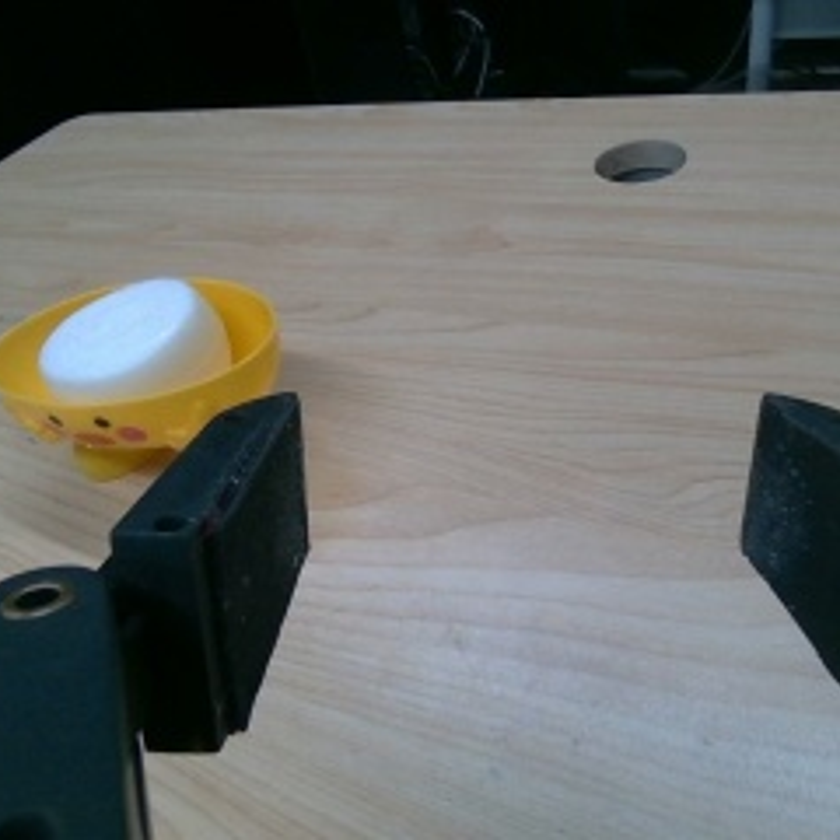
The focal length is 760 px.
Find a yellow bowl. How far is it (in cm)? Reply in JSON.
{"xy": [117, 428], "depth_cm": 26.6}
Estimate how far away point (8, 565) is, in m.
0.291
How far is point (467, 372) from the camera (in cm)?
31.9
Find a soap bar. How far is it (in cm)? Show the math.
Location: (138, 344)
Opposite edges: (39, 367), (215, 319)
Apparent span = sqrt((215 - 39)^2 + (367 - 319)^2) = 182 px
True span ≈ 6.4 cm
Depth = focal length * true span / apparent span = 760 * 6.4 / 182 = 26.7 cm
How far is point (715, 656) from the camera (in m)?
0.210
